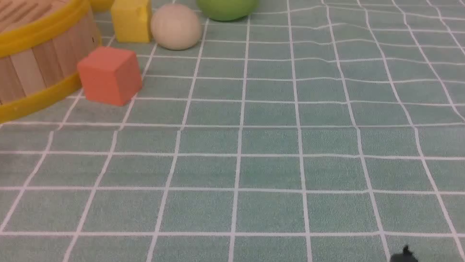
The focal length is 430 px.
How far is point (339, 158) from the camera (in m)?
0.31
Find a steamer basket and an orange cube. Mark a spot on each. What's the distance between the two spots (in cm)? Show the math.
Steamer basket: at (30, 36), depth: about 34.3 cm
Orange cube: at (109, 71), depth: about 35.7 cm
Gap across the image: about 6.2 cm
Depth gap = 35.7 - 34.3 = 1.4 cm
Total distance = sqrt(gap across the image^2 + depth gap^2) = sqrt(6.2^2 + 1.4^2) = 6.4 cm
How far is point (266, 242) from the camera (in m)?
0.26
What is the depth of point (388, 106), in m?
0.37
